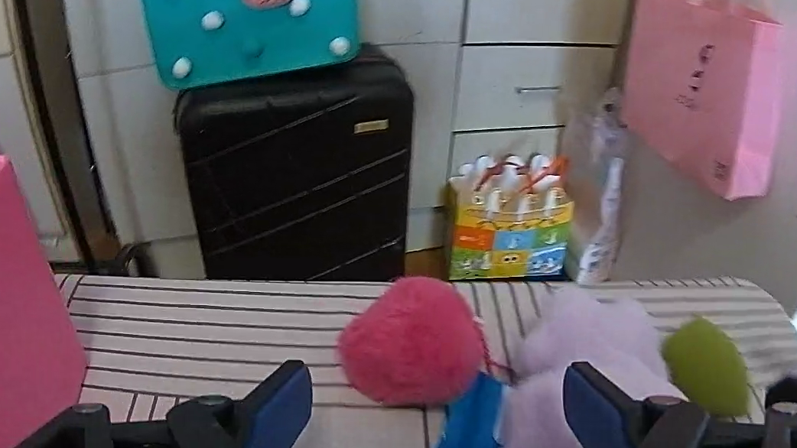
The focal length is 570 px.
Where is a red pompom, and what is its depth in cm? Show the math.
Location: (414, 348)
Opposite edges: (365, 395), (467, 303)
Apparent span = sqrt((467 - 365)^2 + (395 - 303)^2) = 137 px
True span ≈ 5.6 cm
Depth = focal length * true span / apparent span = 570 * 5.6 / 137 = 23.3 cm
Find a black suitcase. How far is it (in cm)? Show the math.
Location: (295, 162)
Opposite edges: (191, 200), (410, 155)
Apparent span = sqrt((410 - 191)^2 + (200 - 155)^2) = 224 px
True span ≈ 33.8 cm
Depth = focal length * true span / apparent span = 570 * 33.8 / 224 = 86.0 cm
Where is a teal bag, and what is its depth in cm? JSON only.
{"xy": [257, 0], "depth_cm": 67.6}
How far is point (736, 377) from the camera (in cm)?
22.1
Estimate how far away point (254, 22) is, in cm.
70.9
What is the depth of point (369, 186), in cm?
87.4
